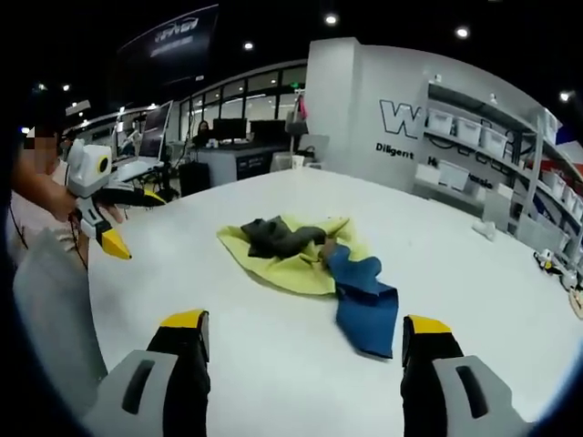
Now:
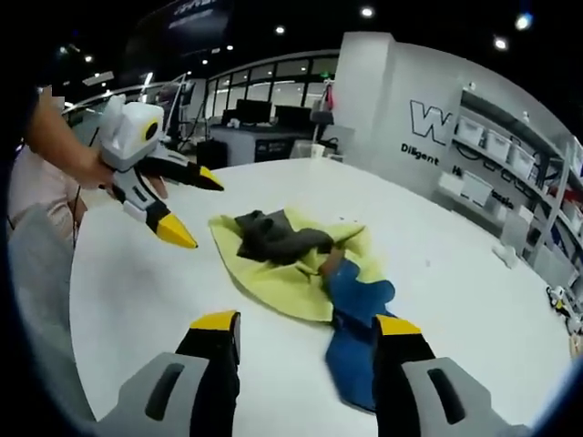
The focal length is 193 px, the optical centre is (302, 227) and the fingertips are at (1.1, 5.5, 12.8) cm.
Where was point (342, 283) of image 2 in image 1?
[338, 263]
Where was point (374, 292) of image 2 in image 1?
[366, 268]
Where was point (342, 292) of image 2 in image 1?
[340, 269]
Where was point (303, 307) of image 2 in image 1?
[311, 285]
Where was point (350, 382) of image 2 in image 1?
[359, 335]
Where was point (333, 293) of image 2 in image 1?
[333, 271]
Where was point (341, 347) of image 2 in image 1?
[347, 310]
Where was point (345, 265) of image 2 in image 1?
[338, 249]
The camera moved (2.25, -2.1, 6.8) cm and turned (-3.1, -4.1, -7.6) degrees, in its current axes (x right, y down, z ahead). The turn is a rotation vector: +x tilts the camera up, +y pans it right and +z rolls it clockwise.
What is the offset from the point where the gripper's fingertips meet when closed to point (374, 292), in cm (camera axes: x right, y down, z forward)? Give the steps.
Match in image 1: (366, 268)
Lens distortion: too large to triangulate
Estimated depth ≈ 21.7 cm
Right of the camera ≈ 9.0 cm
Down from the camera ≈ 8.1 cm
From the fingertips = (right, down, depth) − fingertips = (9.0, 8.1, 21.7) − (1.1, 5.5, 12.8) = (7.9, 2.6, 8.9) cm
Would closing now pinch that exact spot? no
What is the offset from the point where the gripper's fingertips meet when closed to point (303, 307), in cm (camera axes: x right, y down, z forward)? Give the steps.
Match in image 1: (311, 285)
Lens distortion: too large to triangulate
Estimated depth ≈ 22.5 cm
Right of the camera ≈ 0.2 cm
Down from the camera ≈ 9.9 cm
From the fingertips = (right, down, depth) − fingertips = (0.2, 9.9, 22.5) − (1.1, 5.5, 12.8) = (-0.9, 4.4, 9.7) cm
Would closing now pinch that exact spot? no
